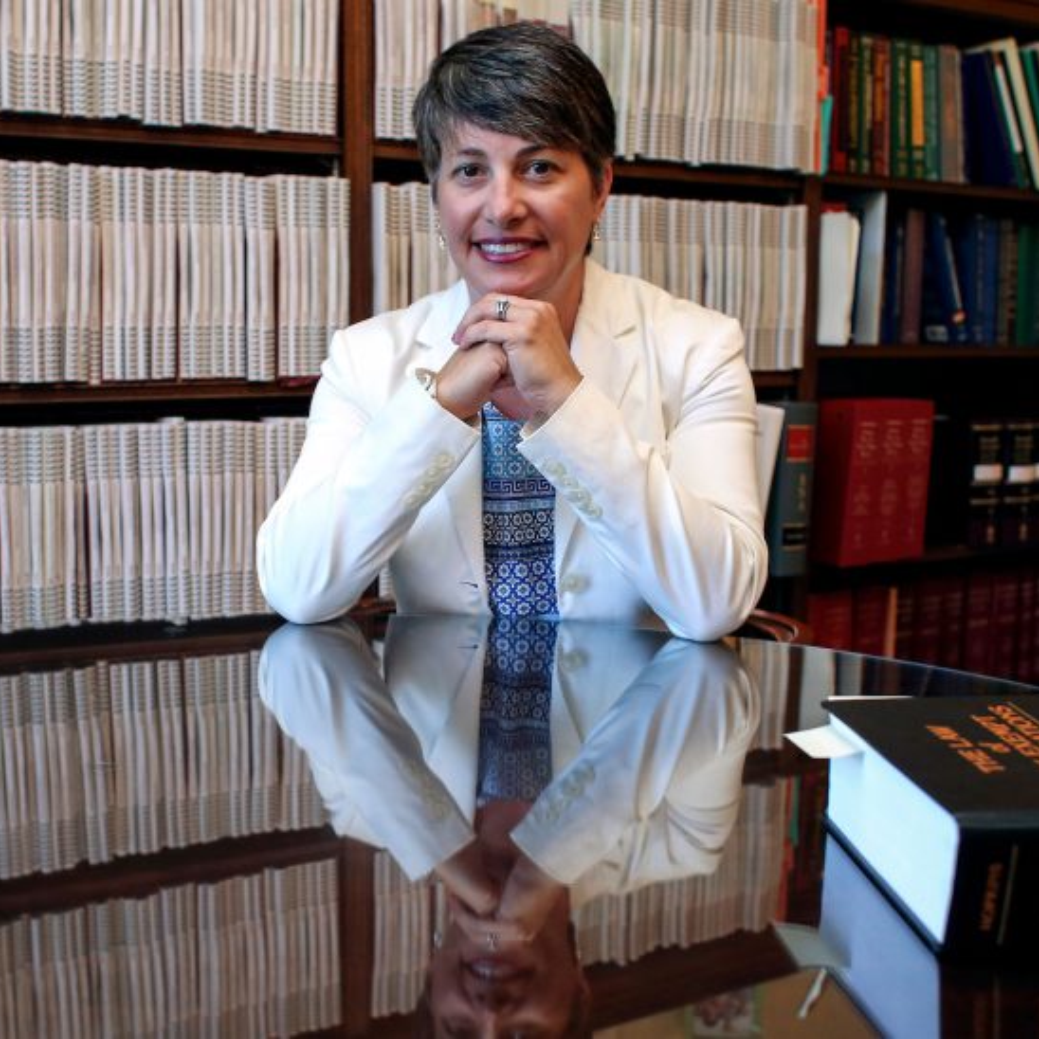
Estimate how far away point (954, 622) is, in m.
3.50
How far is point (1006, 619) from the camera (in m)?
3.61
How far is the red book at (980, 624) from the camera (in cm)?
355.7
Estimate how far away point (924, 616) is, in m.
3.44
